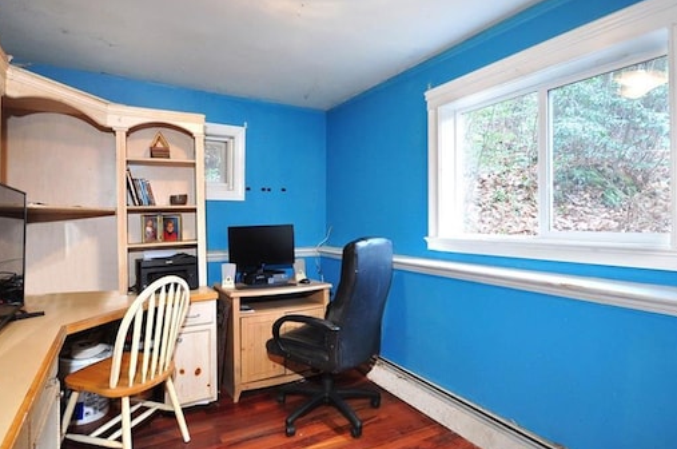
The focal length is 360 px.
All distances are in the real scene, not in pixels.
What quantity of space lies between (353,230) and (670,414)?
6.97 ft

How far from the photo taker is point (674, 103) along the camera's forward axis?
55.4 inches

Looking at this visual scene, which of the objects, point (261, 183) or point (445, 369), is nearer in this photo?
point (445, 369)

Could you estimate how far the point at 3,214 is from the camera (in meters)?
1.28

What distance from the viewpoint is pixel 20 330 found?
1.35 metres

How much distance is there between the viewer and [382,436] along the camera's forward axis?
2.02m

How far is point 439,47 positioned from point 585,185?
1.14m

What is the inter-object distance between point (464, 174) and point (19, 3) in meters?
2.57

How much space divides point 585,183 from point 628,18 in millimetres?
692

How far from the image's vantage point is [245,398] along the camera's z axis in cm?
239

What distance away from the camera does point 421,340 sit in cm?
242

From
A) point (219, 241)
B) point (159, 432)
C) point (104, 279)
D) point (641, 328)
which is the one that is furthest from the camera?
point (219, 241)

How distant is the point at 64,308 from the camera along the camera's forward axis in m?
1.76

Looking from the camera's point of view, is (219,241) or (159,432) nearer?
(159,432)

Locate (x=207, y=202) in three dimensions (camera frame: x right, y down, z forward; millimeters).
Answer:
(-1110, -188, 2921)

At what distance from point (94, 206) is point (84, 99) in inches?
28.1

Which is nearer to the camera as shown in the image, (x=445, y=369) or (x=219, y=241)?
(x=445, y=369)

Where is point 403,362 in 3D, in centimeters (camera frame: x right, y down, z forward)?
(44, 95, 254)

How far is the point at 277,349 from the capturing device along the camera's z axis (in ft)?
7.07

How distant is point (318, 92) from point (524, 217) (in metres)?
1.83

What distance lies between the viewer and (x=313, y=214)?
3.44 meters

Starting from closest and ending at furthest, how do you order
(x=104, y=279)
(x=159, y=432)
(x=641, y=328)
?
(x=641, y=328)
(x=159, y=432)
(x=104, y=279)

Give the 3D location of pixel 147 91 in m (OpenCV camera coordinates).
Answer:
(-1.48, -1.03, 2.63)
